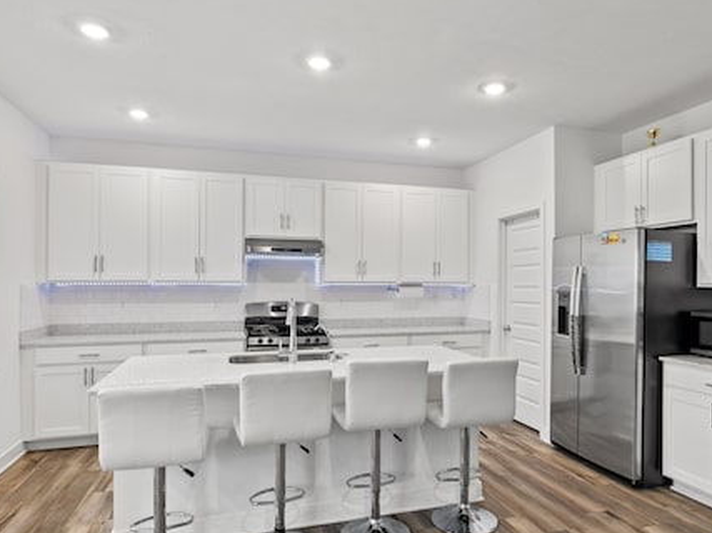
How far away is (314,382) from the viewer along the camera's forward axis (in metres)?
2.42

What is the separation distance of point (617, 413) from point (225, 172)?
4.18 meters

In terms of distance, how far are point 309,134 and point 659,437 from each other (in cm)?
372

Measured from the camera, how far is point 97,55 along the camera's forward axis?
3.21 m

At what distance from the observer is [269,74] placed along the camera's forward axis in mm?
3428

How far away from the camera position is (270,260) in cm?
545

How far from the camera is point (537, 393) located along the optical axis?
15.2 ft

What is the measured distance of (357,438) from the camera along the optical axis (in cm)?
307

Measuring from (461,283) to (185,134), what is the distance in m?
3.19

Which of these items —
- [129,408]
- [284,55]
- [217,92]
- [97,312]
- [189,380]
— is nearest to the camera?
[129,408]

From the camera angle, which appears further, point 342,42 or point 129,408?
point 342,42

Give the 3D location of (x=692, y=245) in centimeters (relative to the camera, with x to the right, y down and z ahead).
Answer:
(236, -15, 351)

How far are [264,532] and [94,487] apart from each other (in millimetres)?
1471

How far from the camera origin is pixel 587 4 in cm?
250

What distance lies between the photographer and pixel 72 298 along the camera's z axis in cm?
493

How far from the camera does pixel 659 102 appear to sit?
3.78 meters

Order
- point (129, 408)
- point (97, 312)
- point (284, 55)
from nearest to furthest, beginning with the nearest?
point (129, 408) < point (284, 55) < point (97, 312)

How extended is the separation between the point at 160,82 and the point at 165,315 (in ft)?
7.81

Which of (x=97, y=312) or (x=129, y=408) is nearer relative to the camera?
(x=129, y=408)

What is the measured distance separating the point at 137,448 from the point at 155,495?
35 centimetres

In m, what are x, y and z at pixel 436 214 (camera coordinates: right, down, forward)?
(0.89, -0.58, 5.67)

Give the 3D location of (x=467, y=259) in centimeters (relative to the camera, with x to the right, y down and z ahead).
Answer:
(126, -8, 575)

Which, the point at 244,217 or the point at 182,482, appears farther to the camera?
the point at 244,217
